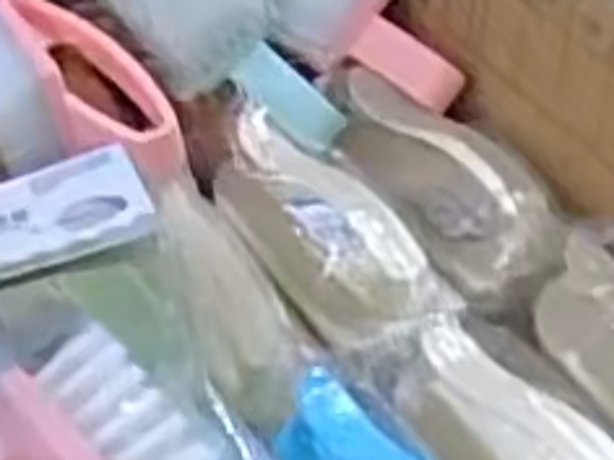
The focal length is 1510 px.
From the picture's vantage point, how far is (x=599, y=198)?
0.626m

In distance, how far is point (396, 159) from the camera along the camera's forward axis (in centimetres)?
66.7

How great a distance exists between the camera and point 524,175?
62.0 centimetres

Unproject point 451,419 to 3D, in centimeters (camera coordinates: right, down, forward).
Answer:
(5.3, 7.0, 55.6)

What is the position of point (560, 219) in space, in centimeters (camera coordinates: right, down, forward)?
(10.5, -0.4, 62.3)

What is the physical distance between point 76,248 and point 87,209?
1.7 centimetres

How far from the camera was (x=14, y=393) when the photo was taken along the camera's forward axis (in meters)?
0.452

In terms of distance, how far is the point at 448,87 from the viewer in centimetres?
68.2

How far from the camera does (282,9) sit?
0.706 meters

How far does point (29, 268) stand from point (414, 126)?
8.98 inches

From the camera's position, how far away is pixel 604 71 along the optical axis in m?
0.601

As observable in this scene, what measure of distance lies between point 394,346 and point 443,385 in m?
0.028

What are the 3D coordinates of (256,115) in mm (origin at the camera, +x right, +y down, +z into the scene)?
(-22, -50, 658)

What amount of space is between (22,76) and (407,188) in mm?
173

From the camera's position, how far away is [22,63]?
652 mm

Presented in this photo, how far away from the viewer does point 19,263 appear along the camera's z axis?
1.637 feet

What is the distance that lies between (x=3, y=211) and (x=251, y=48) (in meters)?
0.203

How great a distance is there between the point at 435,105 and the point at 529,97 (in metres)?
0.052
